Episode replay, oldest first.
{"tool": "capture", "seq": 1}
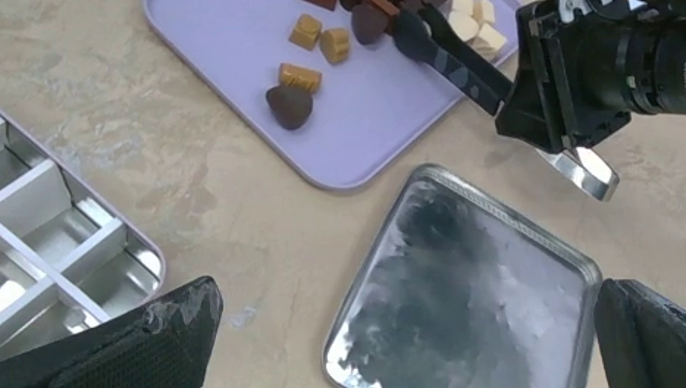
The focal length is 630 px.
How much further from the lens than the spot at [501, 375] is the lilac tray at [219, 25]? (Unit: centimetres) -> 7.0
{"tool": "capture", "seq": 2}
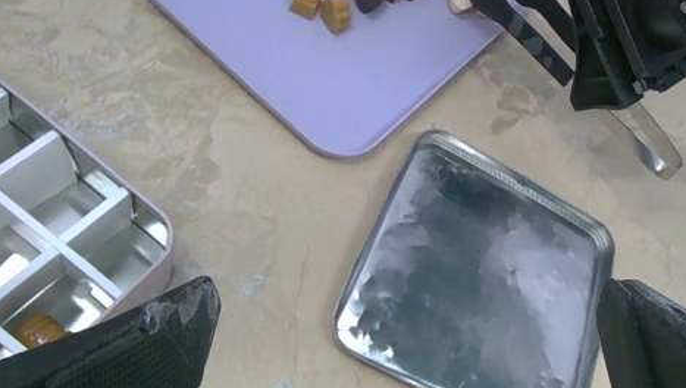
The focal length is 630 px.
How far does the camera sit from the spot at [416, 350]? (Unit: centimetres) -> 41.4
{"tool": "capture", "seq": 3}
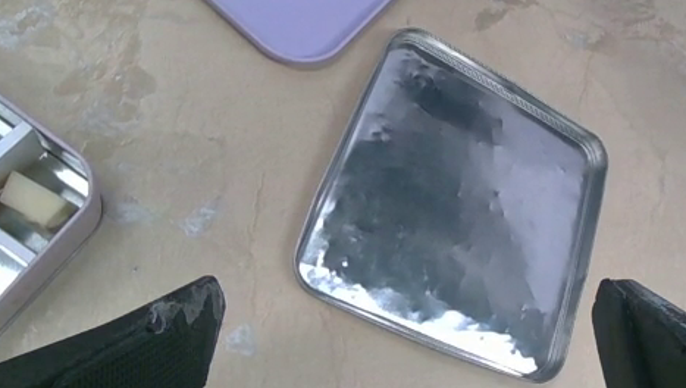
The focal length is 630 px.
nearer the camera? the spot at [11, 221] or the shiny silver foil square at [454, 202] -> spot at [11, 221]
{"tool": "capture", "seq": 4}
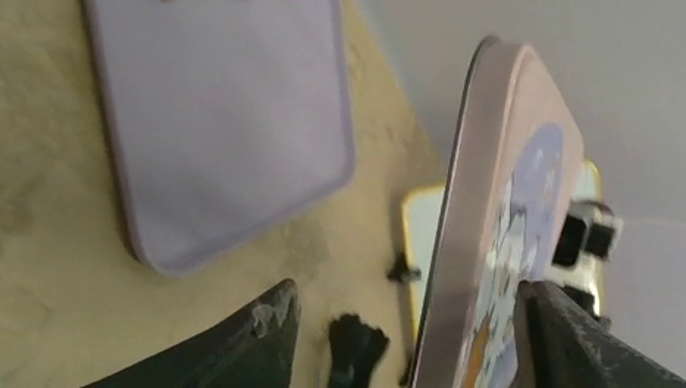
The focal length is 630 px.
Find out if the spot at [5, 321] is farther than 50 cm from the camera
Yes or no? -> No
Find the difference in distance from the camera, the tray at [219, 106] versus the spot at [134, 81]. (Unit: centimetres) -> 7.3
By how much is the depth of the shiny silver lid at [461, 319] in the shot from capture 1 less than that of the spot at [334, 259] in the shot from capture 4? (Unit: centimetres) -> 21.1
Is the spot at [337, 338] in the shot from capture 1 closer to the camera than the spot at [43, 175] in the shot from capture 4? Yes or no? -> No
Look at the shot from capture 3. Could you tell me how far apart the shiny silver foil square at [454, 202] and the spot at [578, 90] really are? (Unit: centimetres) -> 14.7
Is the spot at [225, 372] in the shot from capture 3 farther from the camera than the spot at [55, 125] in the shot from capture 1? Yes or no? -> No
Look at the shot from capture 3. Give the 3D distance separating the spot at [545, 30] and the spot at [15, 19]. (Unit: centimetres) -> 34.1
